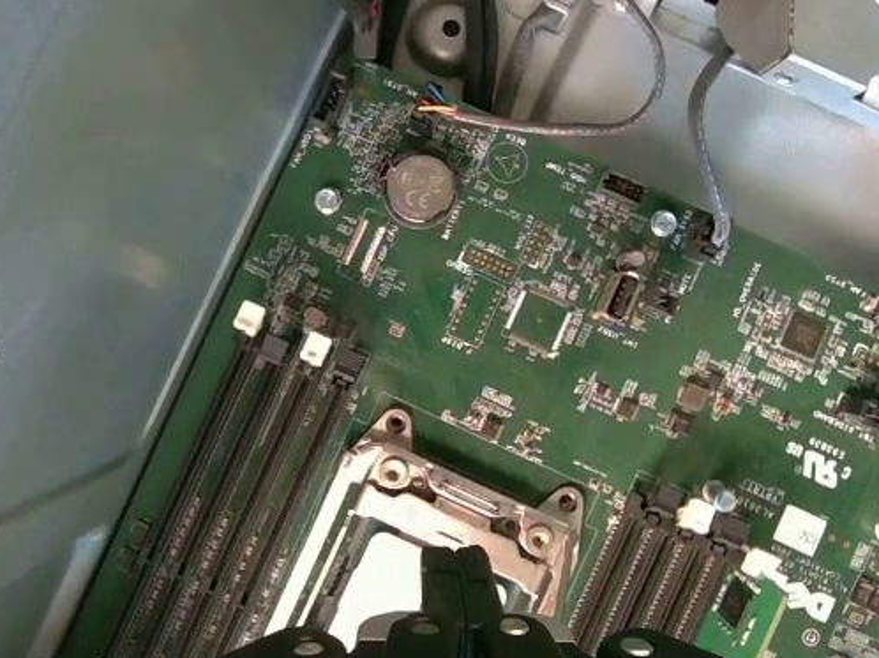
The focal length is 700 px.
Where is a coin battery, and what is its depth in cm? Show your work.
Position in the image: (420, 189)
Endpoints: (383, 189), (458, 189)
Span in pixels = 458 − 383 = 75 px
Real span ≈ 2.2 cm
Depth = focal length × real span ÷ span in pixels = 700 × 2.2 ÷ 75 = 20.5 cm
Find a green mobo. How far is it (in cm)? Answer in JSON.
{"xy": [556, 388], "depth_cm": 20.8}
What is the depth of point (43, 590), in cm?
19.1
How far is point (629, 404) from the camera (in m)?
0.207
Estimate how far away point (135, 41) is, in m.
0.111
